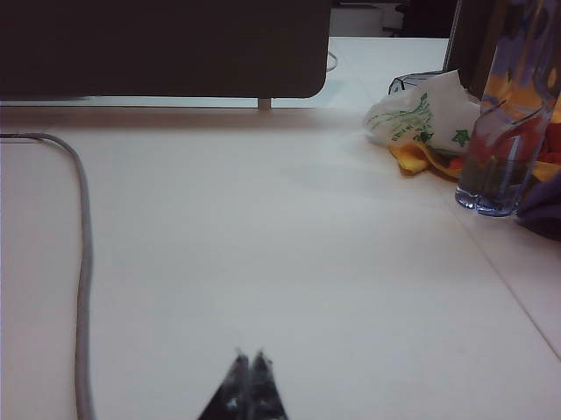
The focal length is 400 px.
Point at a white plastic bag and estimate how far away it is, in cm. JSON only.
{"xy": [435, 114], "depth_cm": 44.2}
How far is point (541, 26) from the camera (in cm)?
30.4
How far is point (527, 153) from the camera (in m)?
0.353
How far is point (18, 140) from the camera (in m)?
0.582
